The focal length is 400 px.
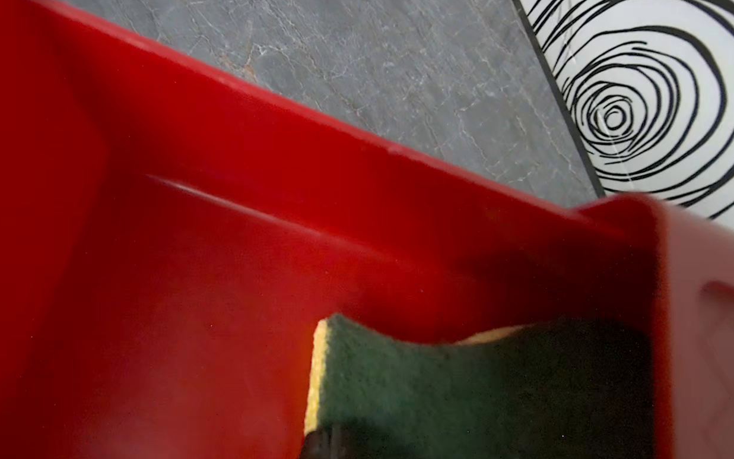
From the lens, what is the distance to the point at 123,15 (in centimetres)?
26.0

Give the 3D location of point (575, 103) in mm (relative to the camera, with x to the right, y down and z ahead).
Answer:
(214, -124, 439)

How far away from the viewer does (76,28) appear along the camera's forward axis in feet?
0.218

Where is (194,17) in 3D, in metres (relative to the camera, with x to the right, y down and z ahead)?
(-0.128, -0.146, 0.280)

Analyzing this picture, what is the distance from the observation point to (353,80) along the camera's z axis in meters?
0.323

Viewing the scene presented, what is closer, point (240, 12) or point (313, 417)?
point (313, 417)

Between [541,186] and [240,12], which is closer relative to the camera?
[240,12]

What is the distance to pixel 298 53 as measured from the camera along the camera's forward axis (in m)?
0.308

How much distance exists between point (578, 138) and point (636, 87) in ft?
0.206

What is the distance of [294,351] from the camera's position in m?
0.116

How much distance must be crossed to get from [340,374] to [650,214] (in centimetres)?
7.3

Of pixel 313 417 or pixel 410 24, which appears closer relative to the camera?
pixel 313 417

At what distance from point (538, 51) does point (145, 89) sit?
0.457 metres

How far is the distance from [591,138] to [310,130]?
0.437 m

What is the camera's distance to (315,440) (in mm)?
87

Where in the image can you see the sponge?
(447, 402)

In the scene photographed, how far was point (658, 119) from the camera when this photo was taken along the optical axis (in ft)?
1.278

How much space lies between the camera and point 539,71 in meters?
0.409
